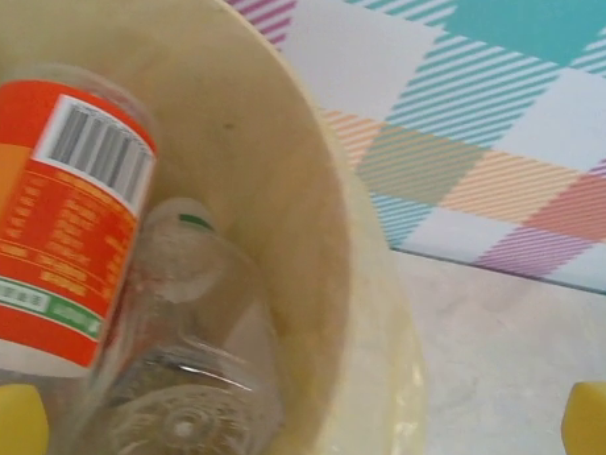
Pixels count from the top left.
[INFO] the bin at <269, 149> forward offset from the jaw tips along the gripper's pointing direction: 13.4 centimetres
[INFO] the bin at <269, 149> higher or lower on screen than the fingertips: higher
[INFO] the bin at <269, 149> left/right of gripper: left
